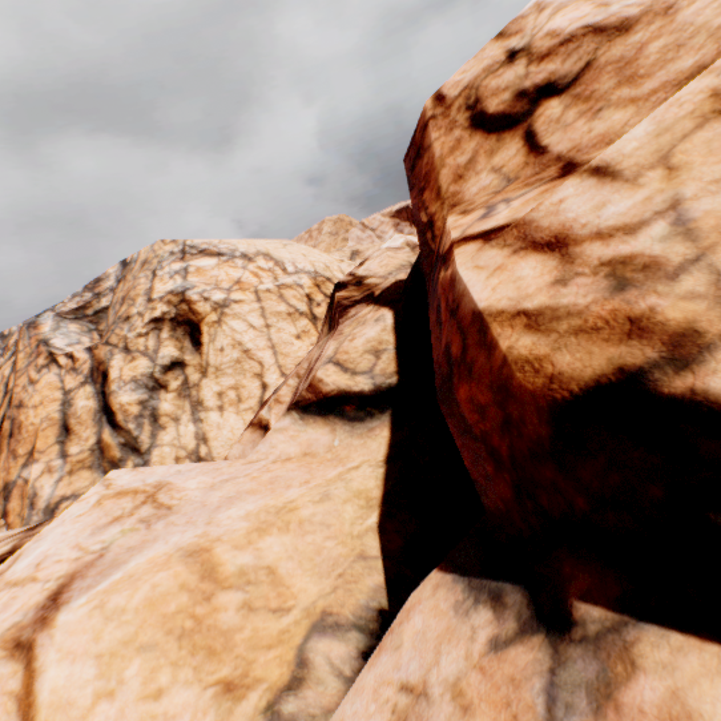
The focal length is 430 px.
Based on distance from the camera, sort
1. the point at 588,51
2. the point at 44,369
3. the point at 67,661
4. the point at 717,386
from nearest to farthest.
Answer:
the point at 717,386 → the point at 67,661 → the point at 588,51 → the point at 44,369

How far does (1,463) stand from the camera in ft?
56.7

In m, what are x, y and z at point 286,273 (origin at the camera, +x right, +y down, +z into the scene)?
(-3.11, -3.77, 18.24)

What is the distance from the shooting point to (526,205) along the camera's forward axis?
3.51m

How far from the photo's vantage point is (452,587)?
2.88 m

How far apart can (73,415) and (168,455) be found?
4126 mm

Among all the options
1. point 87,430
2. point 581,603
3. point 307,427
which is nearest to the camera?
point 581,603

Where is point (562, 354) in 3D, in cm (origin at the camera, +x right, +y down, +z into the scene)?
(107, -4, 220)

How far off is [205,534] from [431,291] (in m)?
3.58

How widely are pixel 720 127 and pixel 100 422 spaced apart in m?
18.0

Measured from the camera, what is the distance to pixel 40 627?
3.93 meters

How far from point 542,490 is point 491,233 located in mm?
2042

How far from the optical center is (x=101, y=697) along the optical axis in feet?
11.7

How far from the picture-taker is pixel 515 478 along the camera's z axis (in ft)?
8.90

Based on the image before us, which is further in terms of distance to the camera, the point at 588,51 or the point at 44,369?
the point at 44,369

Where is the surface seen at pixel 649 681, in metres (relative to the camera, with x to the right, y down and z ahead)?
(1.19, 1.32, 1.75)

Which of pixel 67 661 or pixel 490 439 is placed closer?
pixel 490 439

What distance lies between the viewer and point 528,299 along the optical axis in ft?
8.37

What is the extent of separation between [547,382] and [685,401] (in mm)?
598

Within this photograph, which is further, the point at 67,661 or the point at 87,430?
the point at 87,430

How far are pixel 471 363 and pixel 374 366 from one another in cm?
343

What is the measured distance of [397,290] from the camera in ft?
25.8

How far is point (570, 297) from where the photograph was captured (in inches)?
92.3
